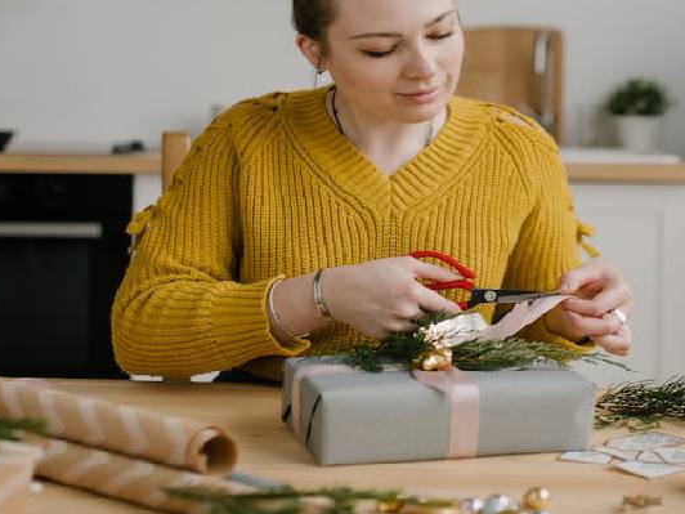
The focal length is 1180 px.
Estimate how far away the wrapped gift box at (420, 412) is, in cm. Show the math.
Endpoints: (283, 412), (595, 412)
Real span ~ 25.3 cm
Span in pixels = 595 - 283 = 312 px
Distance from the camera = focal length * real span / span in pixels = 1180 * 25.3 / 312 = 95.7 cm
